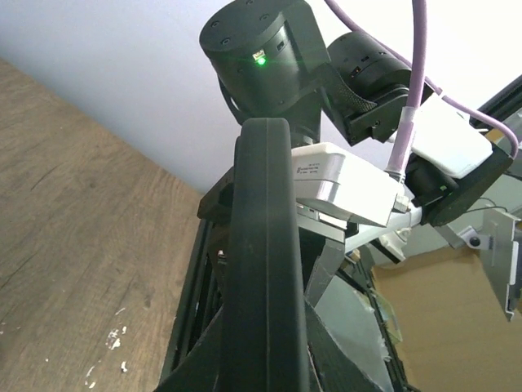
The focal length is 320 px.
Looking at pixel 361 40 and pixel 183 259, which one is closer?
pixel 361 40

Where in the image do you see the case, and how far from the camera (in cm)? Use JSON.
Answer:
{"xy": [265, 245], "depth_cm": 6.5}

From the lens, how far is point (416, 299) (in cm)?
322.4

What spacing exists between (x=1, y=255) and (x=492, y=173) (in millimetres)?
567

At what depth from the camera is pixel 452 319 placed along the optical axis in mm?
2886

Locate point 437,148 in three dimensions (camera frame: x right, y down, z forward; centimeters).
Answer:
(18.5, -5.3, 33.9)

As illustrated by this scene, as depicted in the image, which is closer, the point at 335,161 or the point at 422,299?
the point at 335,161

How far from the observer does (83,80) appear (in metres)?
0.629

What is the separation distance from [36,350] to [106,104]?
0.494m

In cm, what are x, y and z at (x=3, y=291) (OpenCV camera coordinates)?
(-27.1, 9.6, 32.8)

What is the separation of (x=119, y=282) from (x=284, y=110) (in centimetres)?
33.8

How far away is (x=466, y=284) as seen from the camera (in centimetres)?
303.4

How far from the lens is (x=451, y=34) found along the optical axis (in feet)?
1.948

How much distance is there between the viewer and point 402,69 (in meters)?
0.231

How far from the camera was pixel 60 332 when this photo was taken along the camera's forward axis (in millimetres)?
339

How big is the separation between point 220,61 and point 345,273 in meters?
0.845

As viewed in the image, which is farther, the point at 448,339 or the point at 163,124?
the point at 448,339

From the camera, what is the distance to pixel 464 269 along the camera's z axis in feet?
10.323
